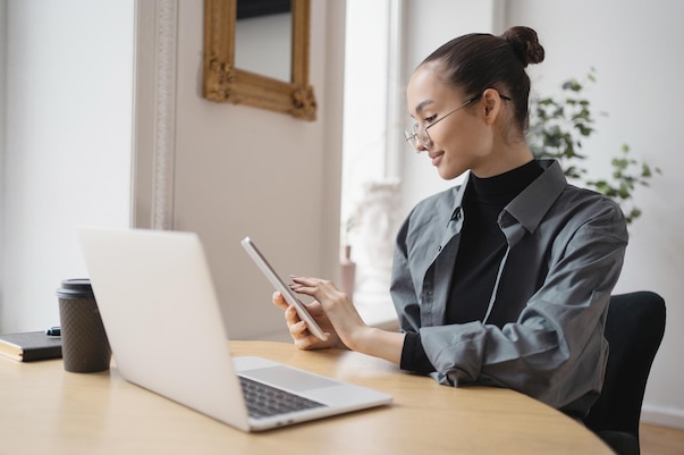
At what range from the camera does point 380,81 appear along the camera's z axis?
148 inches

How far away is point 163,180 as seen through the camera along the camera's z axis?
6.75ft

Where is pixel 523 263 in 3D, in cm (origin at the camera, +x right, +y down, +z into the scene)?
(35, 7, 138)

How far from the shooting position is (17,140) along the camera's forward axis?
2128mm

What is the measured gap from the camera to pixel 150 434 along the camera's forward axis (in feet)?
2.75

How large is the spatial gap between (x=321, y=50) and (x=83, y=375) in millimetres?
1835

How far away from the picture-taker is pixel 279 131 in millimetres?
2511

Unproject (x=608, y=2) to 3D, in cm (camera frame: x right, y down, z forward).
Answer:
(134, -113, 358)

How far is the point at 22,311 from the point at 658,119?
9.54 ft

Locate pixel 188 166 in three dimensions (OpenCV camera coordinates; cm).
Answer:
(-46, -19, 215)

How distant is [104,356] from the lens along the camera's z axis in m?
1.15

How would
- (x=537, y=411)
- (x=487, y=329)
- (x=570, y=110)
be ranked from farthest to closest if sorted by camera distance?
(x=570, y=110)
(x=487, y=329)
(x=537, y=411)

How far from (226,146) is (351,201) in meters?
1.33

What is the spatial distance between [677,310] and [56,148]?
112 inches

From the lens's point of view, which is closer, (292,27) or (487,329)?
(487,329)

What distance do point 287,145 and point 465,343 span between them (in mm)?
1542

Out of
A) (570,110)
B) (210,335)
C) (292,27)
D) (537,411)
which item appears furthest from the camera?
(570,110)

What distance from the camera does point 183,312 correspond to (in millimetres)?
841

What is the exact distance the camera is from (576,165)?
3627 millimetres

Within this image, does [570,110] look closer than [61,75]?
No

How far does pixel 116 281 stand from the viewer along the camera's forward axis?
98 centimetres

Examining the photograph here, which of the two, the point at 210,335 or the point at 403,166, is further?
the point at 403,166

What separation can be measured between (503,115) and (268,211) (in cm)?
116
